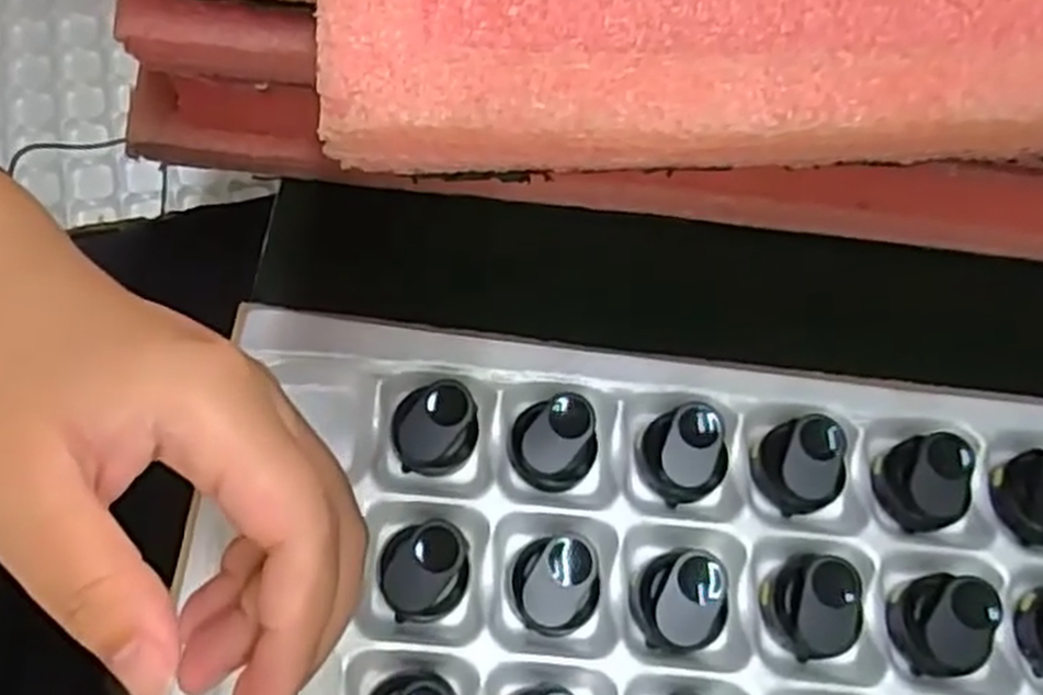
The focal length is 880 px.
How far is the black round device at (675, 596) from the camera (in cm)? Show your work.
Opposite edges: (681, 551), (681, 654)
Physical size: about 3.2 cm
Size in the image = 654 - 551 = 103 px
Depth = focal length * physical size / size in the image = 880 * 3.2 / 103 = 27.3 cm
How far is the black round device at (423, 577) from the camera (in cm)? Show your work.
Opposite edges: (423, 523), (423, 621)
Physical size: about 3.1 cm
Size in the image = 621 - 523 = 98 px
Depth = focal length * physical size / size in the image = 880 * 3.1 / 98 = 27.8 cm
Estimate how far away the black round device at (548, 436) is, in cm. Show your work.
Opposite edges: (558, 393), (558, 491)
Physical size: about 3.3 cm
Size in the image = 491 - 393 = 98 px
Depth = focal length * physical size / size in the image = 880 * 3.3 / 98 = 29.6 cm
